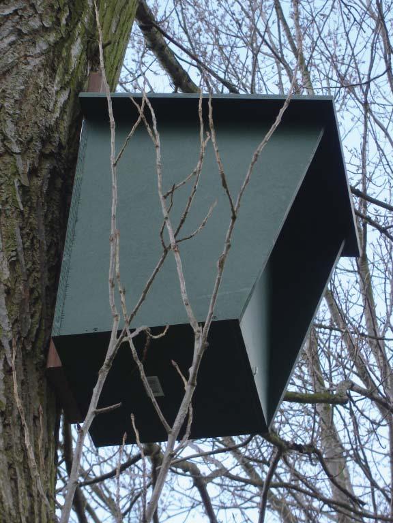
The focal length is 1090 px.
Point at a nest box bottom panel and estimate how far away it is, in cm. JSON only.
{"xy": [166, 383], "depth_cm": 186.5}
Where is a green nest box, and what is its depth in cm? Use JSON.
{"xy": [253, 273], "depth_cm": 180.0}
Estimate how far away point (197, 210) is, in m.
1.883
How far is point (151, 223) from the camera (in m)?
1.876
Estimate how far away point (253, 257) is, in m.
1.820
